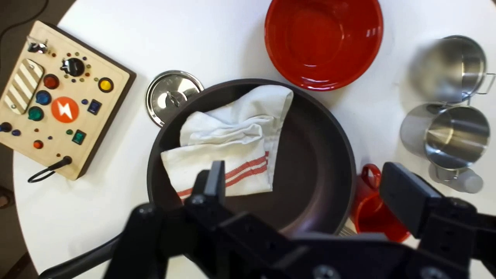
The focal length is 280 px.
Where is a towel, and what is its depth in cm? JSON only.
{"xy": [233, 131], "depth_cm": 39.8}
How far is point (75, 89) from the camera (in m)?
0.428
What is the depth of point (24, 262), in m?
1.352
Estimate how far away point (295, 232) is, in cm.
47.2
